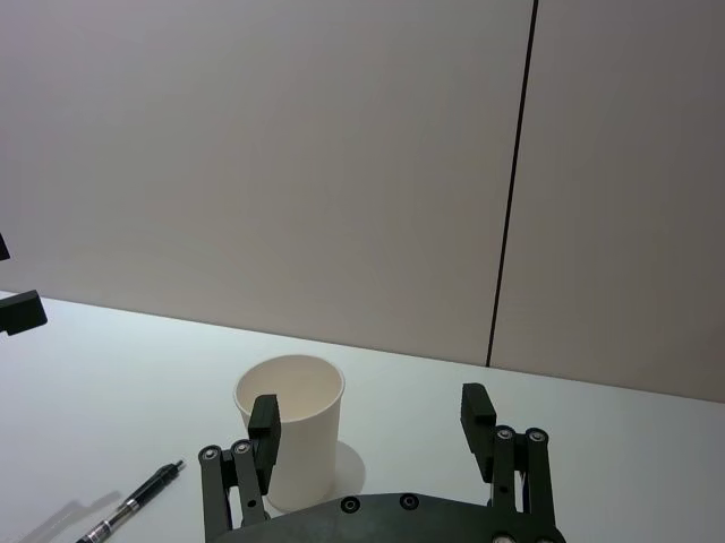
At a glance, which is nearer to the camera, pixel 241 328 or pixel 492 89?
pixel 492 89

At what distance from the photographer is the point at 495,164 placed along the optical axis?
0.46 m

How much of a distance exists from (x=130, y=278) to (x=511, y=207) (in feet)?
1.79

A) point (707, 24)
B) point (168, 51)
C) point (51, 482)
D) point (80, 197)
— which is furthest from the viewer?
point (80, 197)

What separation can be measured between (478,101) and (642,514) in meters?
0.40

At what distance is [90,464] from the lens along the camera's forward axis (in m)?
0.43

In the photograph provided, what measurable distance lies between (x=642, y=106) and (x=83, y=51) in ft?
2.02

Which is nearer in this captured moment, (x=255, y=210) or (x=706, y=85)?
(x=706, y=85)

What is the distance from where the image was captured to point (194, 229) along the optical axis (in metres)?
0.60

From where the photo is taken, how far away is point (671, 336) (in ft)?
1.58

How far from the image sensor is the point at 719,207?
1.371ft

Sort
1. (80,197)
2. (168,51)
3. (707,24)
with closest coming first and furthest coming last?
1. (707,24)
2. (168,51)
3. (80,197)

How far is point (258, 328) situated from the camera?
2.096 ft

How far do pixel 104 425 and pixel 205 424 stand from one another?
107 mm

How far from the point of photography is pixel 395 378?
54.6cm

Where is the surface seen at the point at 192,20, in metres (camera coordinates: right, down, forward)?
(-0.185, -0.277, 0.486)

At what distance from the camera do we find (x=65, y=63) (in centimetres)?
54.5

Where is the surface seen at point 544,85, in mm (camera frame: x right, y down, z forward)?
(175, -177, 420)

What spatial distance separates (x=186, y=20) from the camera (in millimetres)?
488

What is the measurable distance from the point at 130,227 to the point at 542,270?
1.788 feet

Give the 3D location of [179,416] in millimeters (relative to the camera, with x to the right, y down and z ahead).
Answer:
(-197, 159, 485)

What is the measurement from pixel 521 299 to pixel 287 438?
1.040 ft
